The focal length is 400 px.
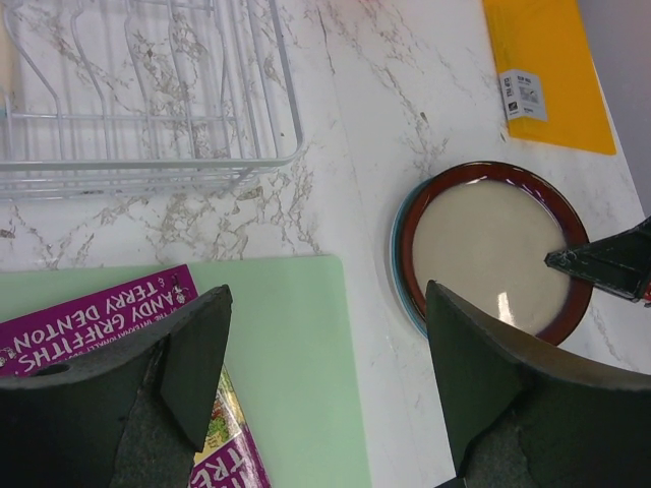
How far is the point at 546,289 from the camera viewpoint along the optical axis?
0.412 m

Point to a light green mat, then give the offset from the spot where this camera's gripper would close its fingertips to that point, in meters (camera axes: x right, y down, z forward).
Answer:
(295,336), offset (-0.030, 0.060, 0.197)

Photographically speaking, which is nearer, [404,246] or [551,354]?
[551,354]

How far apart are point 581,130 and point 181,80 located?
571 mm

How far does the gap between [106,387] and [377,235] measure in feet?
1.155

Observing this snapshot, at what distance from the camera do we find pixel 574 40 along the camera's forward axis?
0.650 metres

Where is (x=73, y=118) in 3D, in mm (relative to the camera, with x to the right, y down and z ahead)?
(-203, -100, 310)

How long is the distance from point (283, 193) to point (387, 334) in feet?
0.551

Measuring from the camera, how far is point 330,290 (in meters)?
0.370

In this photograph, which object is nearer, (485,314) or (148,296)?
(485,314)

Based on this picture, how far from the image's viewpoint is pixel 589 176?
1.930ft

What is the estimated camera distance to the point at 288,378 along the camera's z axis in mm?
336

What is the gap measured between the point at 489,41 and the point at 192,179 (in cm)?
46.9

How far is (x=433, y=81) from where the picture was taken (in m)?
0.493

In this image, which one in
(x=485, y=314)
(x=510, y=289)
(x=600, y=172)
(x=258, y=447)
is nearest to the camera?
(x=485, y=314)

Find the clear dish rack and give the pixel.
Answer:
(153, 102)

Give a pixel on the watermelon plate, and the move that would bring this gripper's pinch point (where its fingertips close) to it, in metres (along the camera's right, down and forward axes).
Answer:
(397, 254), offset (0.065, -0.010, 0.236)

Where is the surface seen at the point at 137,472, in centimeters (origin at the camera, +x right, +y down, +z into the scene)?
(-3.9, 4.6, 8.0)

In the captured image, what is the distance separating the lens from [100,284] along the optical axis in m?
0.294

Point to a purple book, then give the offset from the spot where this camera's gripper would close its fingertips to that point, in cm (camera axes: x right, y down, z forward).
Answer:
[92,315], offset (-15.9, 2.9, 11.6)

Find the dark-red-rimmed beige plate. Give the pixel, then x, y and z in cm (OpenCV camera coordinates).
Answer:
[493, 249], at (16.9, 0.4, 41.4)

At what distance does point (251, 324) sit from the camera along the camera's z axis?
1.094 ft

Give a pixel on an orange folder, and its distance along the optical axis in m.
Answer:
(544, 71), 0.585 m
